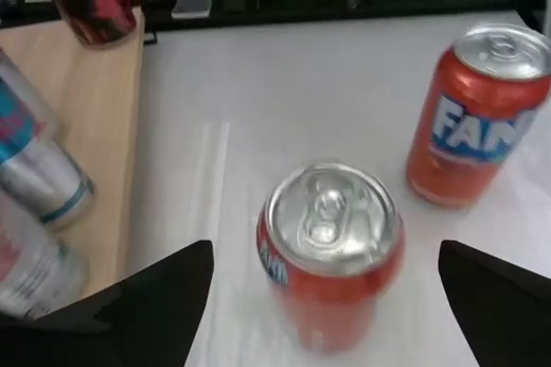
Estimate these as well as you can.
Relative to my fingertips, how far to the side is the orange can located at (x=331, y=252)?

Right: 0.005 m.

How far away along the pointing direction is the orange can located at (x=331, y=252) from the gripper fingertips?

Around 0.015 m.

